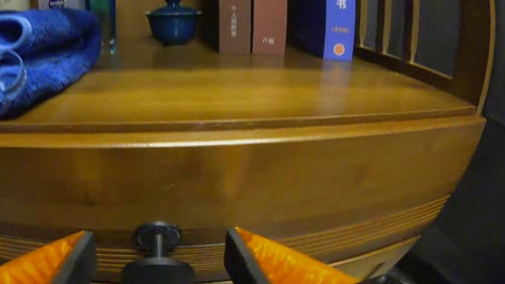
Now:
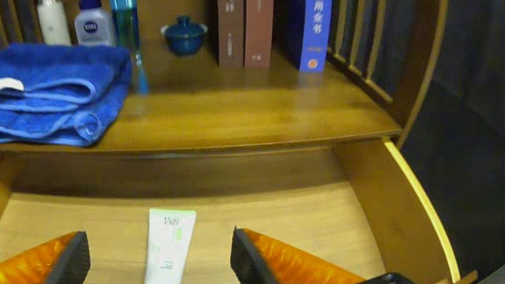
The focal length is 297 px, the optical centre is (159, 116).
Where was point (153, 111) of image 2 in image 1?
[120, 84]
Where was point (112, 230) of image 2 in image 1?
hidden
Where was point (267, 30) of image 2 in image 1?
[281, 5]
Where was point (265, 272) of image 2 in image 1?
on the gripper
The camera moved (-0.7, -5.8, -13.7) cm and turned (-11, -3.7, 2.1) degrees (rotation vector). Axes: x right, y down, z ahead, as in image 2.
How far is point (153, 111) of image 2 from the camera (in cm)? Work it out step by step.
In image 1: (120, 84)
Lens distortion: too large to triangulate
Estimated depth ≈ 34.1 cm
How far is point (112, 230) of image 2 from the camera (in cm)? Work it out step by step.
In image 1: hidden, so can't triangulate
Estimated depth ≈ 33.1 cm
